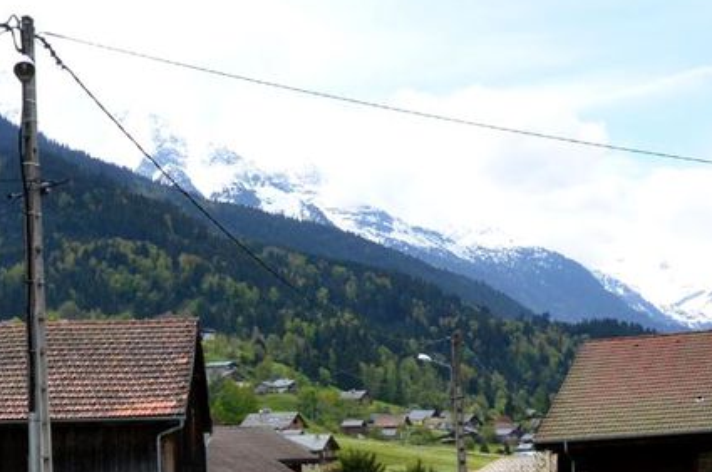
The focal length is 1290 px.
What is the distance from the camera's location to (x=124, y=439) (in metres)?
34.4

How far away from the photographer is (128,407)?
34263 mm

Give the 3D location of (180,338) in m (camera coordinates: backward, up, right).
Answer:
(-37.26, -3.00, -5.12)

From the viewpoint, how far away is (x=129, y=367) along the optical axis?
35906mm

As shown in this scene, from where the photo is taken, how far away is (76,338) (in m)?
37.5

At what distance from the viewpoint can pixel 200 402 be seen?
41.4 m

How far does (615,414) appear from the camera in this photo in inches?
1584

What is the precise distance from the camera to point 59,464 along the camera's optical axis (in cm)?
3447

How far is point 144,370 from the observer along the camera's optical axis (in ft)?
117

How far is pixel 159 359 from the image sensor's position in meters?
36.2
